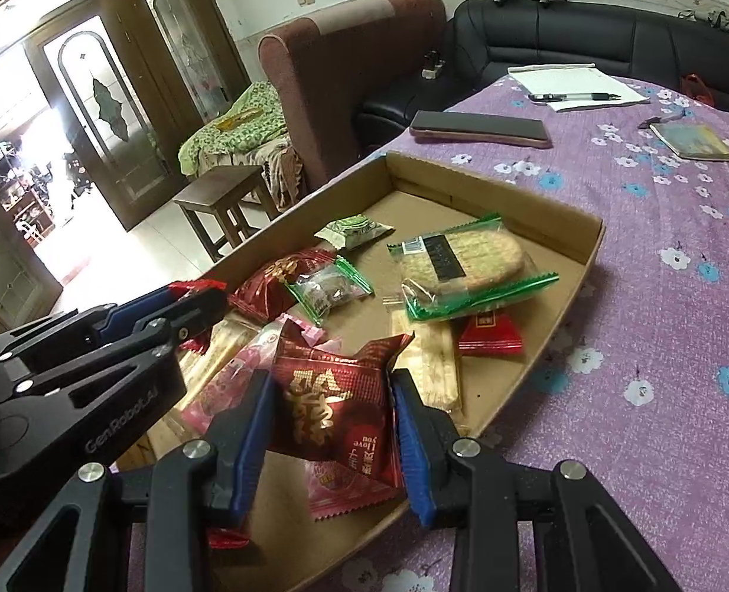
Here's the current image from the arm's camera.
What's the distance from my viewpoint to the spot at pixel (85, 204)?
About 295.4 centimetres from the camera.
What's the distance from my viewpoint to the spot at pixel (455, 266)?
About 19.6 centimetres from the camera.
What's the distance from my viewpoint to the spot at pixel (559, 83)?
About 44.1 centimetres from the camera.
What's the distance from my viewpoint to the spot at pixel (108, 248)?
About 237.7 centimetres from the camera.
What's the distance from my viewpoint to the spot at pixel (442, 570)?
About 12.3 centimetres from the camera.
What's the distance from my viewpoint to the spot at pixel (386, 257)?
About 26.6 centimetres from the camera.
